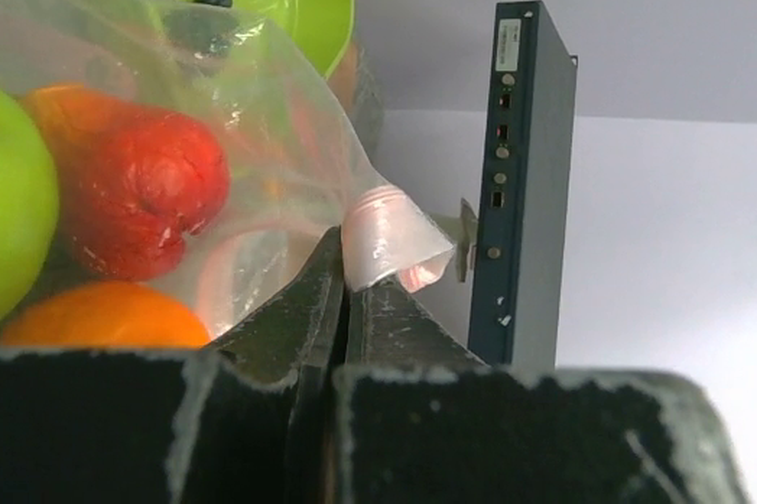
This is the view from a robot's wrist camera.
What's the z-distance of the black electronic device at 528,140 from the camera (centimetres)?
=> Approx. 57.2 cm.
